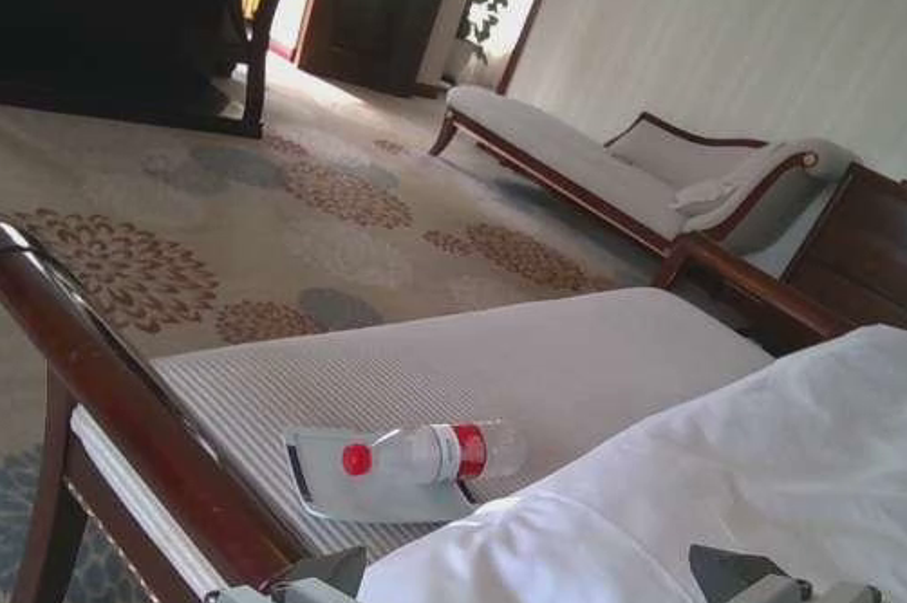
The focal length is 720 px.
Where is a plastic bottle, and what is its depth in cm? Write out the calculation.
Pixel: (416, 455)
Edge pixels: (431, 424), (435, 480)
Span in the image = sqrt((435 - 431)^2 + (480 - 424)^2) = 56 px
True span: about 5.9 cm
Distance = focal length * true span / span in the image = 720 * 5.9 / 56 = 75.9 cm
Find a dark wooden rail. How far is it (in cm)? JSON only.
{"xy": [111, 387], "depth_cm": 51.0}
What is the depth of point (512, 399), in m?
1.019
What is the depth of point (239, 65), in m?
3.309
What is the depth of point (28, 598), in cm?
83.6
